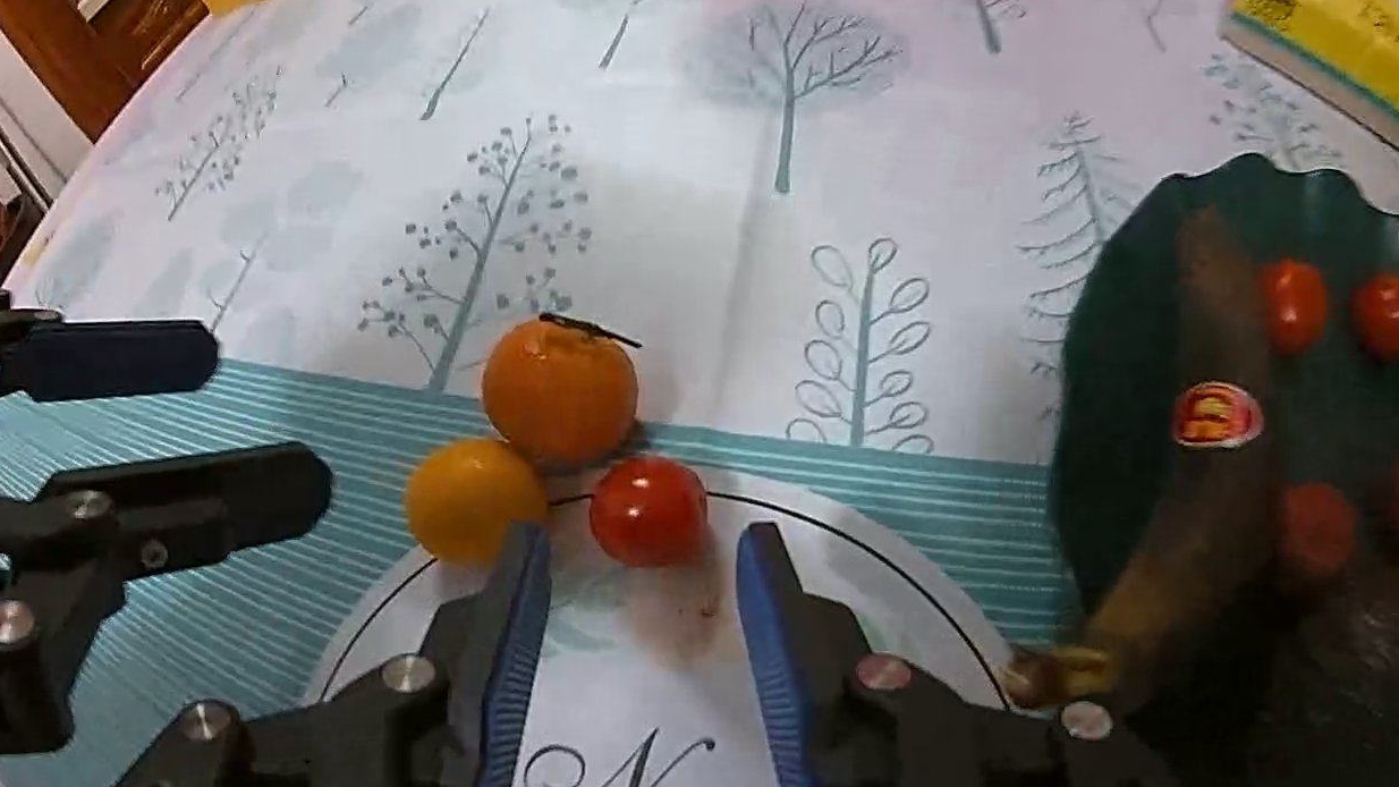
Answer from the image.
Taking the red tomato @ (649, 512) as the fixed target, in which direction, right or left, must the dark green plate @ (1128, 262) travel within the frame?
left
Horizontal centring check: should the dark banana move left or right, with the camera held still?
left
Is the width of the red tomato @ (649, 512) small enough for fingers that open to 5.5 centimetres?
Yes
To reach the dark banana in this image, which way should the dark green plate @ (1128, 262) go vertically?
down
